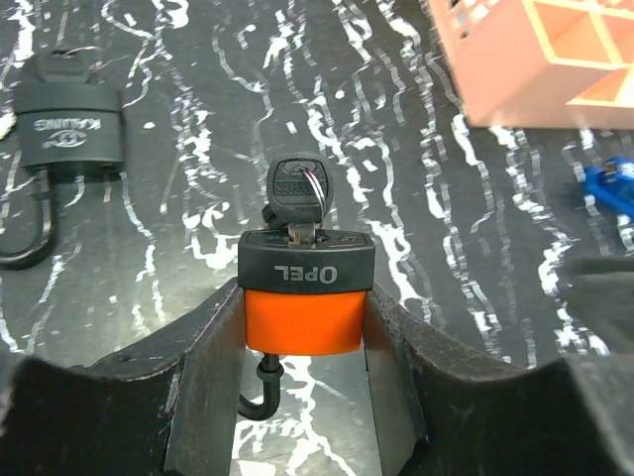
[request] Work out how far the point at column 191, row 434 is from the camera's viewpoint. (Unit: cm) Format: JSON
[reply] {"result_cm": 7.6}
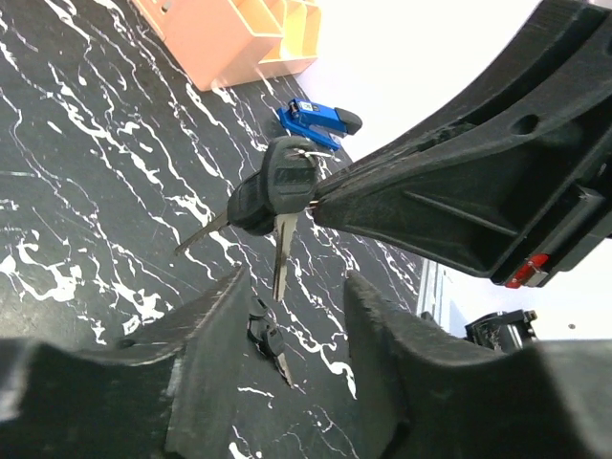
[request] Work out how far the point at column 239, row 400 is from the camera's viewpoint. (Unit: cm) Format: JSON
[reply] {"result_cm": 27.0}
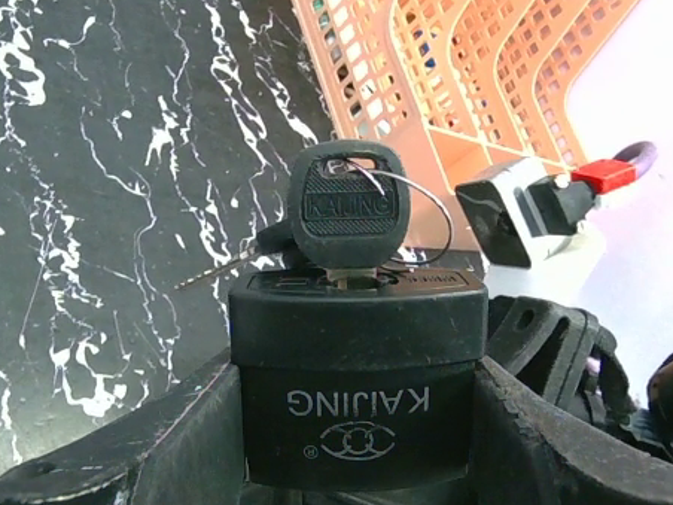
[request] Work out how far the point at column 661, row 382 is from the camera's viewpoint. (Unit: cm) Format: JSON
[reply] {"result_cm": 21.8}
